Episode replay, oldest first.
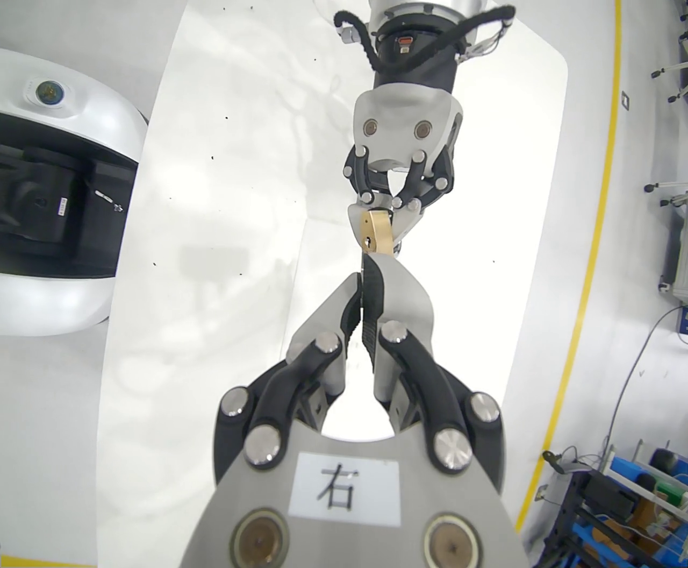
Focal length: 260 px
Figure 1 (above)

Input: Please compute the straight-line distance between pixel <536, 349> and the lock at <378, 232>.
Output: 1876 mm
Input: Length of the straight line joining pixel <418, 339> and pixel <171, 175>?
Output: 320 mm
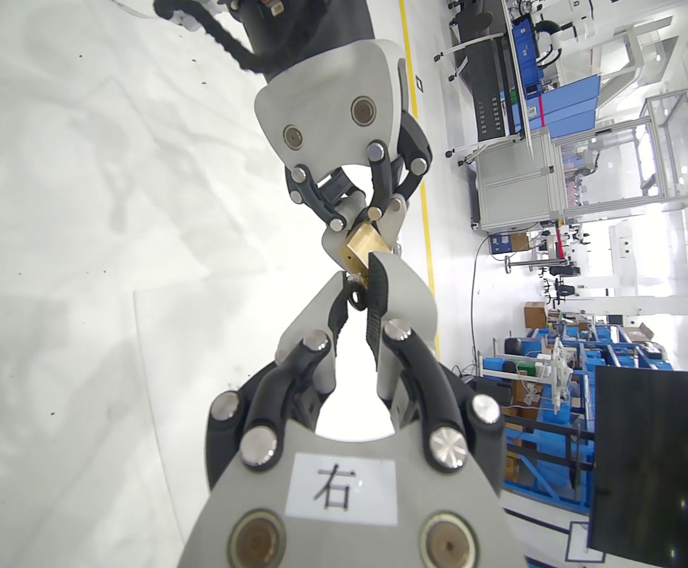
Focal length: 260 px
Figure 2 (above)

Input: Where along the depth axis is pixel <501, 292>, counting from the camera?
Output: 4007 mm
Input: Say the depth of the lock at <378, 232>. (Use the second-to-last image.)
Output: 178 mm
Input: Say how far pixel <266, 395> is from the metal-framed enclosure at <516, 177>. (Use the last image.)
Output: 3556 mm
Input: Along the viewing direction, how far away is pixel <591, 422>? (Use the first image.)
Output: 1861 mm
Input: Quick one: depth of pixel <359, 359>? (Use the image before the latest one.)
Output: 352 mm
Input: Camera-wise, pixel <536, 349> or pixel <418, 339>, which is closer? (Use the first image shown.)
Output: pixel <418, 339>
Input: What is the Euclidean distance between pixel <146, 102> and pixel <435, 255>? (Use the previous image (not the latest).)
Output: 1090 mm
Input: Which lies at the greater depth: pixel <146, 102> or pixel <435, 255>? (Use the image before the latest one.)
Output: pixel <146, 102>
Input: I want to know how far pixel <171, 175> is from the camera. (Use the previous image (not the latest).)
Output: 274 mm
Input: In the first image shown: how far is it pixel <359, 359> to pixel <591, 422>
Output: 2616 mm
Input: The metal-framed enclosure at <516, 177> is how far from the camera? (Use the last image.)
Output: 2875 mm
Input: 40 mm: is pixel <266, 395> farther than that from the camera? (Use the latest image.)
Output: yes
